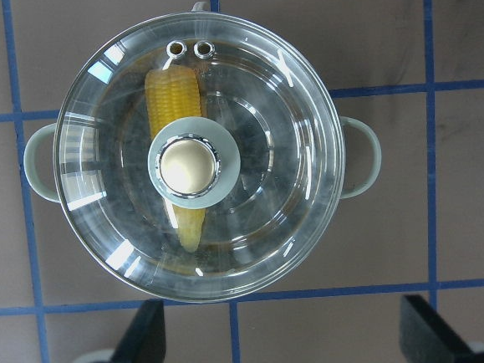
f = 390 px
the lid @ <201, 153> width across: 24.1 cm
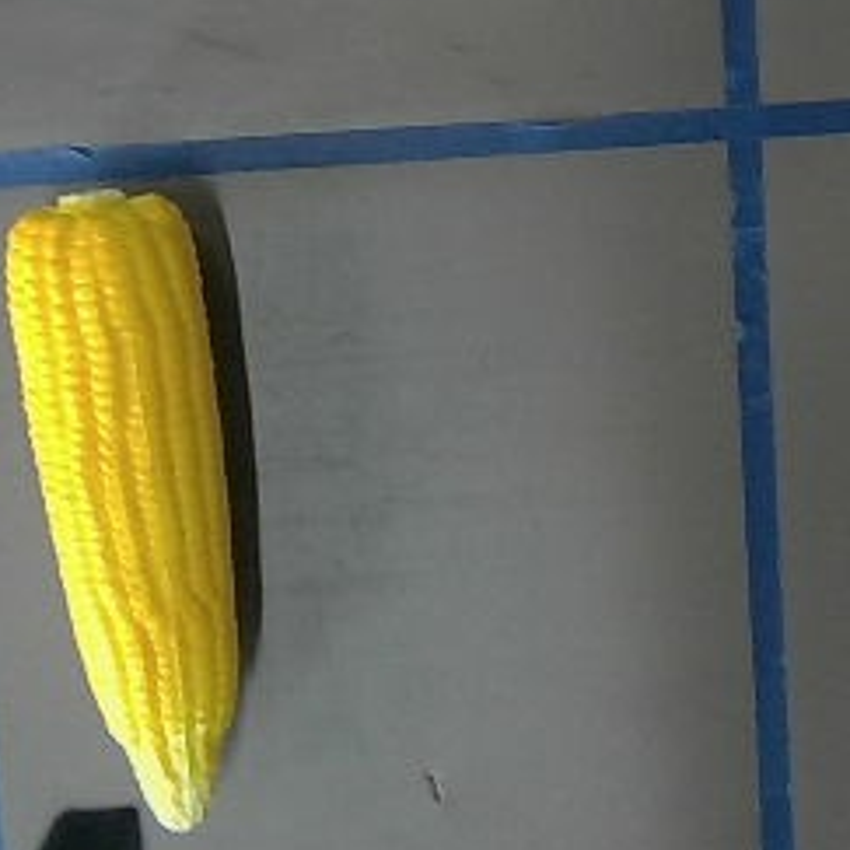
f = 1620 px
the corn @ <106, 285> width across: 4.8 cm
